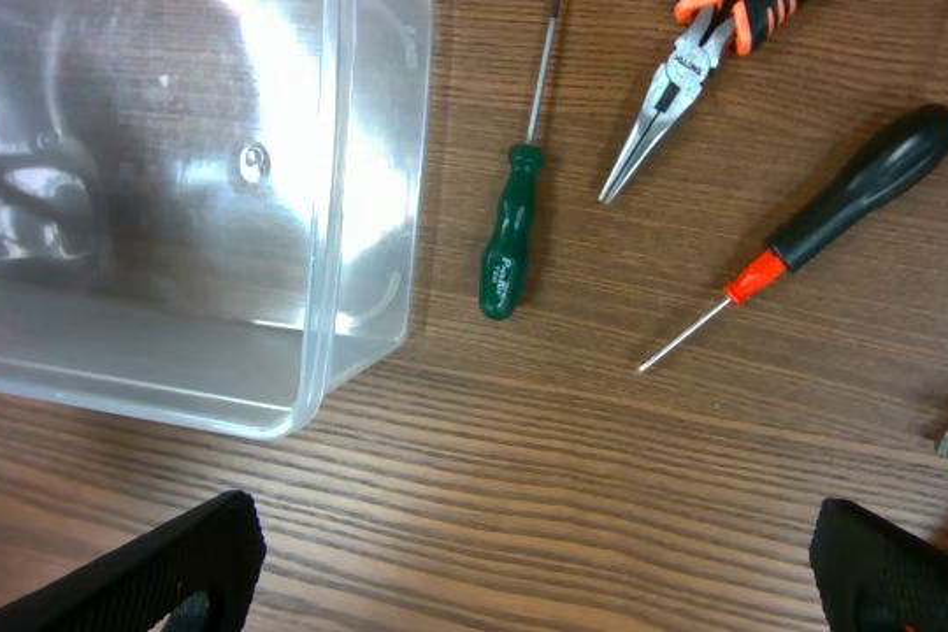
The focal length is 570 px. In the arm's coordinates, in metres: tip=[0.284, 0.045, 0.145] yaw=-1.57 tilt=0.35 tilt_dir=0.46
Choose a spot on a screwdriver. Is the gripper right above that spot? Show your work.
Screwdriver: at (904, 151)
Going straight down, the gripper lands at: (594, 350)
Error right in the image ≈ 0.110 m
Error up in the image ≈ 0.080 m
Image right, in the arm's axes = (cos(yaw), sin(yaw)) = (cos(-1.57), sin(-1.57)) = (0.001, -1.000)
Image up, in the arm's axes = (-sin(yaw), cos(yaw)) = (1.000, 0.001)
Move = error right · image right + error up · image up = 0.110 · (0.001, -1.000) + 0.080 · (1.000, 0.001) = (0.080, -0.110) m
New position = tip + move = (0.284, 0.045) + (0.080, -0.110) = (0.364, -0.065) m
Distance to move = √(0.080² + (-0.110)²) = 0.136 m
Lined up (within 0.02 m)? 0.136 ≥ 0.02, so no
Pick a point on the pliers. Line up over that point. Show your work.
Pliers: at (741, 25)
Going straight down, the gripper lands at: (594, 350)
Error right in the image ≈ 0.053 m
Error up in the image ≈ 0.127 m
Image right, in the arm's axes = (cos(yaw), sin(yaw)) = (cos(-1.57), sin(-1.57)) = (0.001, -1.000)
Image up, in the arm's axes = (-sin(yaw), cos(yaw)) = (1.000, 0.001)
Move = error right · image right + error up · image up = 0.053 · (0.001, -1.000) + 0.127 · (1.000, 0.001) = (0.127, -0.053) m
New position = tip + move = (0.284, 0.045) + (0.127, -0.053) = (0.411, -0.008) m
Distance to move = √(0.127² + (-0.053)²) = 0.138 m
Already lined up (within 0.02 m)? 0.138 ≥ 0.02, so no
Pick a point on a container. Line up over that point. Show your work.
Container: at (202, 125)
Going straight down, the gripper lands at: (594, 350)
Error right in the image ≈ -0.190 m
Error up in the image ≈ 0.102 m
Image right, in the arm's axes = (cos(yaw), sin(yaw)) = (cos(-1.57), sin(-1.57)) = (0.001, -1.000)
Image up, in the arm's axes = (-sin(yaw), cos(yaw)) = (1.000, 0.001)
Move = error right · image right + error up · image up = -0.190 · (0.001, -1.000) + 0.102 · (1.000, 0.001) = (0.102, 0.190) m
New position = tip + move = (0.284, 0.045) + (0.102, 0.190) = (0.386, 0.235) m
Distance to move = √(0.102² + 0.190²) = 0.216 m
Already lined up (within 0.02 m)? 0.216 ≥ 0.02, so no
